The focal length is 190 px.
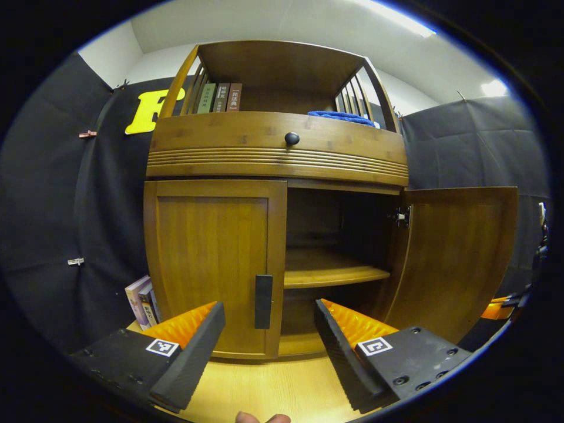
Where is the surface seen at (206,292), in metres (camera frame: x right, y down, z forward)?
(-0.153, 0.191, 0.331)

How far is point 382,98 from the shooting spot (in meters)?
0.366

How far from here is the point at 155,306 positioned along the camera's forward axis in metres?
0.429

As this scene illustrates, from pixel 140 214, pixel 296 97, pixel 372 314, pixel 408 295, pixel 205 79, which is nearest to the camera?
pixel 408 295

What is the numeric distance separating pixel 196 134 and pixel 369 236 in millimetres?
519

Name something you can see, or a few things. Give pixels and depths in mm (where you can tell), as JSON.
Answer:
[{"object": "inner shelf", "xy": [331, 273], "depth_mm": 403}, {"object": "small dark knob", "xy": [292, 138], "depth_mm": 312}, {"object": "pale wooden table", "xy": [269, 388]}, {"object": "blue cloth", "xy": [343, 117]}]

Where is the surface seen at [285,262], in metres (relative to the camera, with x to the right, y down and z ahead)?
(0.012, 0.155, 0.489)

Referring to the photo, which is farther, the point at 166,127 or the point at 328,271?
the point at 328,271

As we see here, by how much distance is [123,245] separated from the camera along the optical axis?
0.633 m

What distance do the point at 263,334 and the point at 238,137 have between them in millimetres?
493

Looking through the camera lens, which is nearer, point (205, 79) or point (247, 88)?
point (205, 79)

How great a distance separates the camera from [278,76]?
59.5 cm

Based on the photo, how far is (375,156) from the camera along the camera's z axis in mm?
334

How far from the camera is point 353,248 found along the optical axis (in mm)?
595

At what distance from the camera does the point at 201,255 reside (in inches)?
12.84

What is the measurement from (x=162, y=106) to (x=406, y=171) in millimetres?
582

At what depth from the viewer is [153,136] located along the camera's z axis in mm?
294

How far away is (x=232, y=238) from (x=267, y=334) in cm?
28.2
